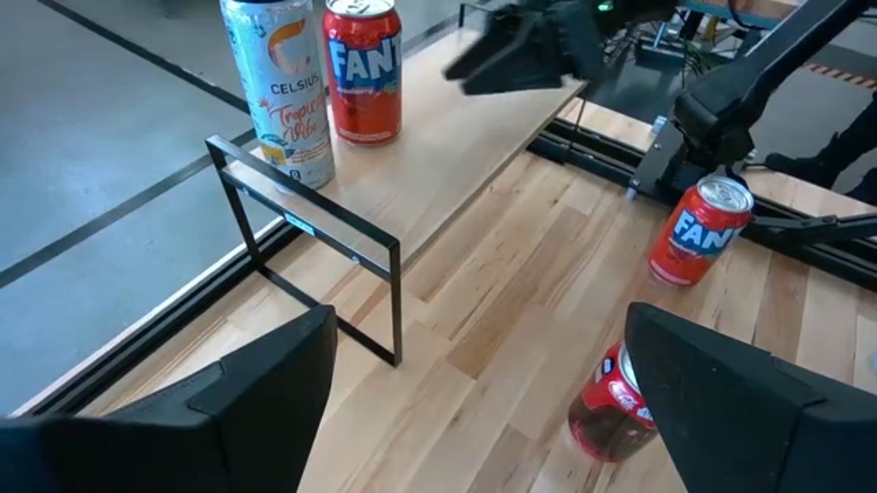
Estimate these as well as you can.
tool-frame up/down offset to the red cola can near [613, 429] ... down by 19.4 cm
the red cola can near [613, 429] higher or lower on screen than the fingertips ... lower
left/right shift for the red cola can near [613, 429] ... right by 12.3 cm
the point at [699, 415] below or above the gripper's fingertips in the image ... below
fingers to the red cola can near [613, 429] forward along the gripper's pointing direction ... 18.0 cm
